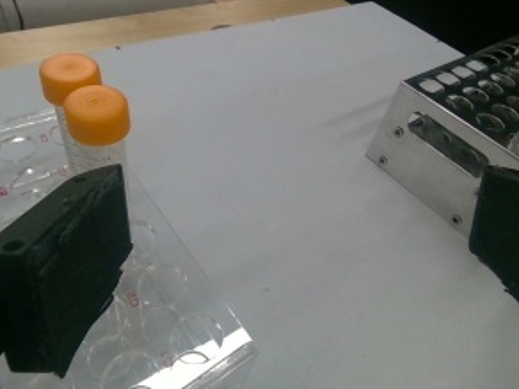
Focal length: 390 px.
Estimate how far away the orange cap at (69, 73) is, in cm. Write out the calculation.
True size ≈ 2.0 cm
Endpoints: (42, 89), (92, 60)
Size in pixels = √((92 - 42)² + (89 - 60)²) = 58 px
Depth = focal length · true size / size in pixels = 390 · 2.0 / 58 = 13.4 cm
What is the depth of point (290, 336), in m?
0.210
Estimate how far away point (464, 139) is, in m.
0.255
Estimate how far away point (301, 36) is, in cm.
46.3
